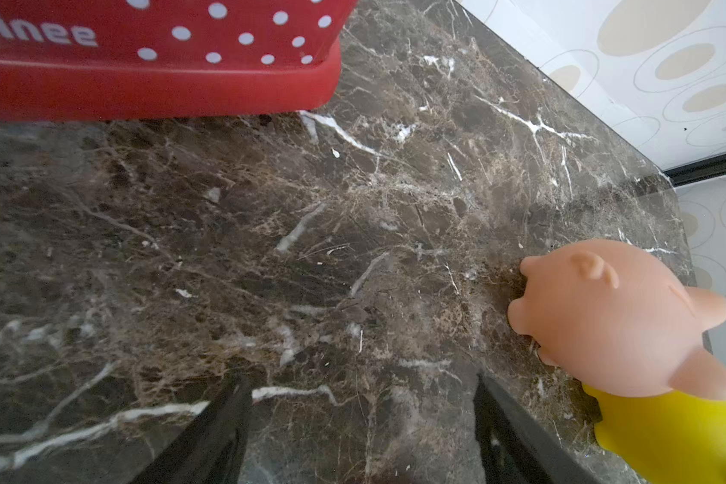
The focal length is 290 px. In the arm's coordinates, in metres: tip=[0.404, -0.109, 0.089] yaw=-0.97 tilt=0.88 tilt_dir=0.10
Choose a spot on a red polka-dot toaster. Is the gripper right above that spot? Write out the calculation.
Red polka-dot toaster: at (132, 40)
Going straight down, the gripper lands at: (290, 363)
Error right in the picture: about -0.083 m
Error up in the picture: about 0.114 m
Picture right, in the arm's axes = (cos(yaw), sin(yaw)) = (cos(-0.97), sin(-0.97)) = (0.565, -0.825)
Picture up, in the arm's axes = (-sin(yaw), cos(yaw)) = (0.825, 0.565)
Move = error right * picture right + error up * picture up = -0.083 * (0.565, -0.825) + 0.114 * (0.825, 0.565) = (0.047, 0.133) m
Goal = tip + move = (0.404, -0.109) + (0.047, 0.133) = (0.451, 0.024) m
Length of the move = sqrt(0.047^2 + 0.133^2) = 0.141 m
Lined up (within 0.02 m)? 0.141 >= 0.02, so no
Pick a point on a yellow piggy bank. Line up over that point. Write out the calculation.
Yellow piggy bank: at (684, 437)
Going straight down, the gripper lands at: (290, 363)
Error right in the picture: about 0.297 m
Error up in the picture: about -0.063 m
Picture right, in the arm's axes = (cos(yaw), sin(yaw)) = (cos(-0.97), sin(-0.97)) = (0.565, -0.825)
Picture up, in the arm's axes = (-sin(yaw), cos(yaw)) = (0.825, 0.565)
Move = error right * picture right + error up * picture up = 0.297 * (0.565, -0.825) + (-0.063) * (0.825, 0.565) = (0.116, -0.281) m
Goal = tip + move = (0.404, -0.109) + (0.116, -0.281) = (0.520, -0.390) m
Length of the move = sqrt(0.116^2 + (-0.281)^2) = 0.304 m
Lined up to begin with (within 0.02 m)? 0.304 >= 0.02, so no
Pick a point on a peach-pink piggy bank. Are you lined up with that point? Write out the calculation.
Peach-pink piggy bank: at (614, 317)
Going straight down, the gripper lands at: (290, 363)
Error right in the picture: about 0.195 m
Error up in the picture: about 0.023 m
Picture right, in the arm's axes = (cos(yaw), sin(yaw)) = (cos(-0.97), sin(-0.97)) = (0.565, -0.825)
Picture up, in the arm's axes = (-sin(yaw), cos(yaw)) = (0.825, 0.565)
Move = error right * picture right + error up * picture up = 0.195 * (0.565, -0.825) + 0.023 * (0.825, 0.565) = (0.129, -0.148) m
Goal = tip + move = (0.404, -0.109) + (0.129, -0.148) = (0.533, -0.257) m
Length of the move = sqrt(0.129^2 + (-0.148)^2) = 0.196 m
Lined up (within 0.02 m)? 0.196 >= 0.02, so no
